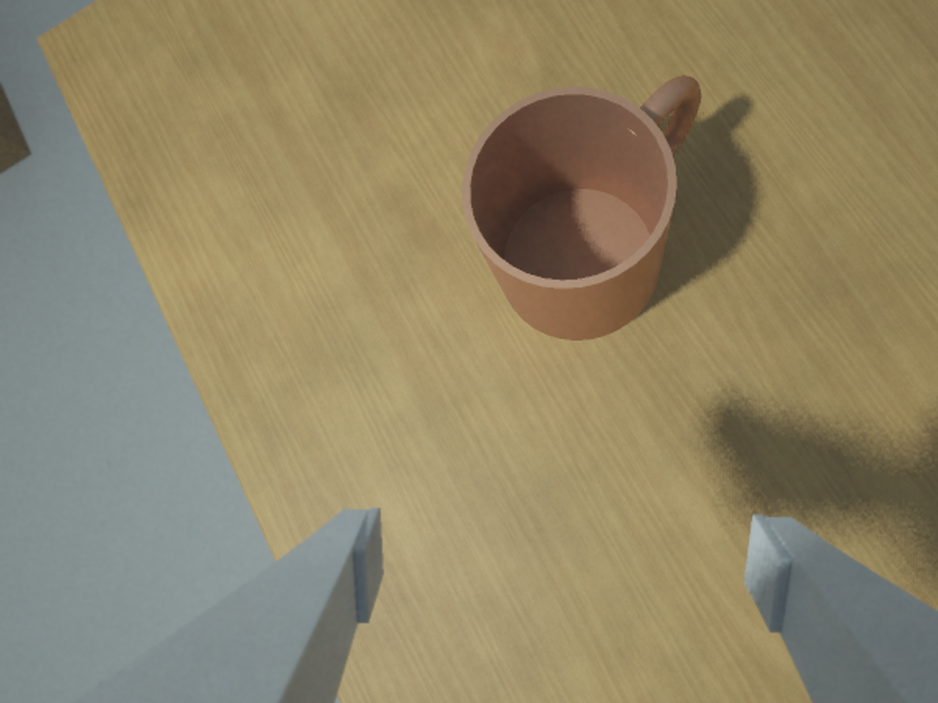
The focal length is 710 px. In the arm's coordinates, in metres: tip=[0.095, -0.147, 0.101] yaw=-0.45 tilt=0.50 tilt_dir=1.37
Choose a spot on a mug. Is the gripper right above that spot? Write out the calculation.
Mug: pixel (578, 202)
Where the gripper would land: (591, 514)
Offset right in the image ≈ -0.006 m
Offset up in the image ≈ 0.145 m
Image right, in the arm's axes = (cos(yaw), sin(yaw)) = (cos(-0.45), sin(-0.45)) = (0.900, -0.435)
Image up, in the arm's axes = (-sin(yaw), cos(yaw)) = (0.435, 0.900)
Move = offset right * image right + offset up * image up = -0.006 * (0.900, -0.435) + 0.145 * (0.435, 0.900) = (0.058, 0.133) m
New position = tip + move = (0.095, -0.147) + (0.058, 0.133) = (0.153, -0.014) m
Length of the move = sqrt(0.058^2 + 0.133^2) = 0.145 m
Lined up (within 0.02 m)? 0.145 >= 0.02, so no
